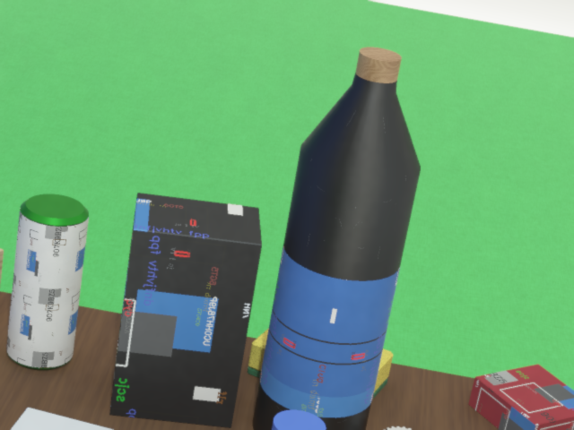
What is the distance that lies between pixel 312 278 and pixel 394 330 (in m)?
2.05

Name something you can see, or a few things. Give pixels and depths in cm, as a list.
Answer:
- bottle (341, 254): 105.1 cm
- box (186, 310): 110.0 cm

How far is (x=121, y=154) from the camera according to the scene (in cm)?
373.2

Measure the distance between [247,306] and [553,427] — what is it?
0.902 ft

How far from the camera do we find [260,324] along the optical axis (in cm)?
302.3

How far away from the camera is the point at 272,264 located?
10.788 ft

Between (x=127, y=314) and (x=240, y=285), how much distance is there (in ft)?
0.28

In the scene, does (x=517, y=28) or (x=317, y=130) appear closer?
(x=317, y=130)

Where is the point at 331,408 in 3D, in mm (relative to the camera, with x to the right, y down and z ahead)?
(33, 144, 1103)

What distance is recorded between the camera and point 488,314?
3.23 metres

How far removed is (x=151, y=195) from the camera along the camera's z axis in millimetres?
1130

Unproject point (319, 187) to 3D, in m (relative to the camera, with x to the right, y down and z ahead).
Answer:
(0.023, -0.019, 1.041)

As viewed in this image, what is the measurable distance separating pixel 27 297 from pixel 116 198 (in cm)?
234.2

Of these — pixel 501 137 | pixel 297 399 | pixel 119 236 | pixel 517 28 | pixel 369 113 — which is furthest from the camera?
pixel 517 28

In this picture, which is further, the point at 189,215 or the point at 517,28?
the point at 517,28

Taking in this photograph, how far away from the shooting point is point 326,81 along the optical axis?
4.52m

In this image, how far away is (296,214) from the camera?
3.497 feet

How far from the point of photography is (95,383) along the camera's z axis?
117.3cm
